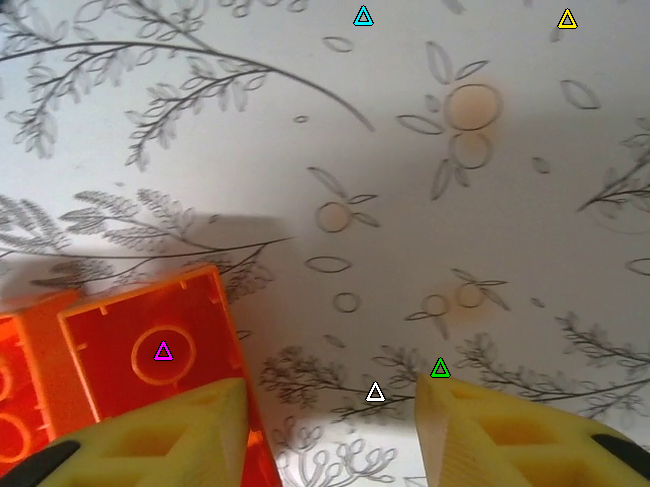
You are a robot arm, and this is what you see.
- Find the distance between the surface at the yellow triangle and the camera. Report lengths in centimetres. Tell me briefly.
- Looks like 8.9cm.
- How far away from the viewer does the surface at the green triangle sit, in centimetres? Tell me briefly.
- Roughly 10.5cm.
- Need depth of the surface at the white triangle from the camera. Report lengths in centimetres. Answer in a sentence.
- The camera is 10.8cm from the surface at the white triangle.
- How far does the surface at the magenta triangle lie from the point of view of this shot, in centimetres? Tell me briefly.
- About 10.2cm from the camera.
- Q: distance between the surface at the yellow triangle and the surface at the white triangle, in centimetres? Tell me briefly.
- Looks like 10.2cm.
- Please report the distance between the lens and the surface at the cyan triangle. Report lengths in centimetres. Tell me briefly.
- Looks like 9.3cm.
